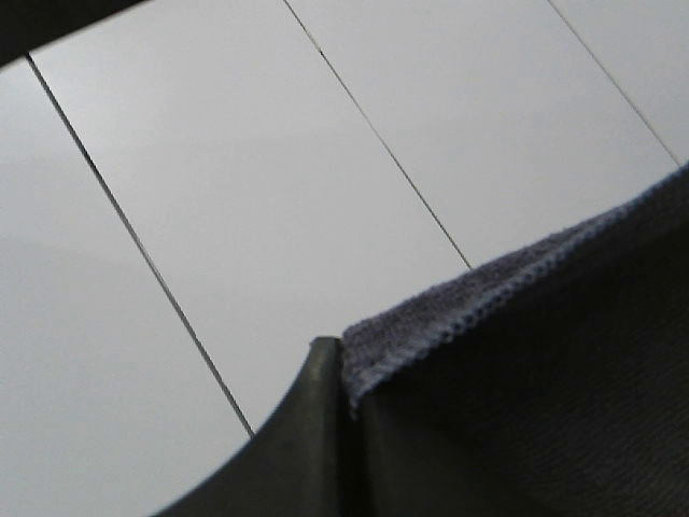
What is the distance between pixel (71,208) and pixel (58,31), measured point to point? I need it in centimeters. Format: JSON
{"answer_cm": 189.9}
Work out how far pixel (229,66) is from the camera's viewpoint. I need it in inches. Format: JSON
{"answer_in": 32.8}
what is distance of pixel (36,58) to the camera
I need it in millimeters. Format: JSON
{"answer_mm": 808}
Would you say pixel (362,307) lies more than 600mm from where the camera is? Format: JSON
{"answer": true}
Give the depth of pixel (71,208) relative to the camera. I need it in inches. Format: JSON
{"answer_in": 29.7}
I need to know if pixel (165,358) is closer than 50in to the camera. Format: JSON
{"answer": true}
